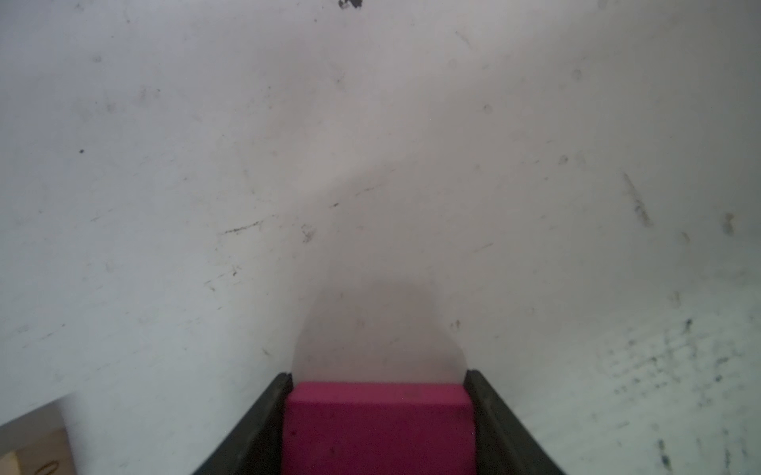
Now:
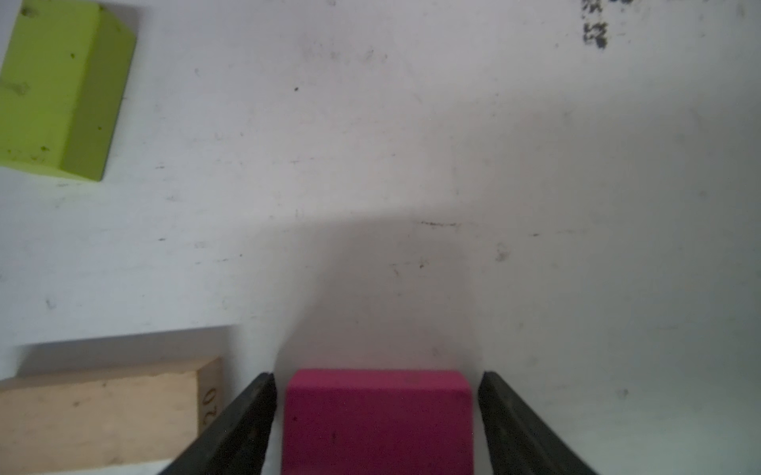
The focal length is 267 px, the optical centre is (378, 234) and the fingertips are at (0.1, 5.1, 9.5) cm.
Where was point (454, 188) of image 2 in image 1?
[250, 189]
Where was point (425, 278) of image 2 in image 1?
[241, 284]
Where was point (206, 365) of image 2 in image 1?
[37, 442]
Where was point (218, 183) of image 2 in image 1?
[23, 264]
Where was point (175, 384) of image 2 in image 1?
out of view
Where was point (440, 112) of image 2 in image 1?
[220, 122]
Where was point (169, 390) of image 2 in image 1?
out of view
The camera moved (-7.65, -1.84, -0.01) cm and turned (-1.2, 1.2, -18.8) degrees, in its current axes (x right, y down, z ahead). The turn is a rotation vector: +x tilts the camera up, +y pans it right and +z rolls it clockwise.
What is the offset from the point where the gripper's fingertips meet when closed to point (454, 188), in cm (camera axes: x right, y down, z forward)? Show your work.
Match in image 1: (250, 189)
Lens distortion: small
Without the rotation = (250, 189) rotated by (1.2, -1.2, 18.8) degrees = (265, 142)
Shift in x = 265 - 454 = -189 px
Pixels from centre = 265 - 378 = -113 px
Depth = (focal length * move right - pixels from centre * move ahead) / shift = (267 * (-7.65) - (-113) * (-0.01)) / (-189) = (-2042.55 - 1.13) / (-189) = -2043.68 / (-189) = 10.8 cm
Right of the camera ≈ 3.1 cm
Down from the camera ≈ -1.7 cm
From the fingertips = (right, down, depth) - fingertips = (3.1, -1.7, 10.8) - (0.1, 5.1, 9.5) = (3.0, -6.8, 1.3) cm
Is that point where the fingertips would close? no
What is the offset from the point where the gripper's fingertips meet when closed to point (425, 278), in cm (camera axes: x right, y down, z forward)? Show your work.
Match in image 1: (241, 284)
Lens distortion: small
Without the rotation = (241, 284) rotated by (1.2, -1.2, 18.8) degrees = (226, 231)
Shift in x = 226 - 425 = -199 px
Pixels from centre = 226 - 378 = -152 px
Depth = (focal length * move right - pixels from centre * move ahead) / shift = (267 * (-7.65) - (-152) * (-0.01)) / (-199) = (-2042.55 - 1.52) / (-199) = -2044.07 / (-199) = 10.3 cm
Right of the camera = (x - centre x) * depth / focal length = (425 - 378) * 10.3 / 267 = 1.8 cm
Down from the camera = (y - centre y) * depth / focal length = (278 - 234) * 10.3 / 267 = 1.7 cm
From the fingertips = (right, down, depth) - fingertips = (1.8, 1.7, 10.3) - (0.1, 5.1, 9.5) = (1.7, -3.4, 0.8) cm
Is that point where the fingertips would close? no
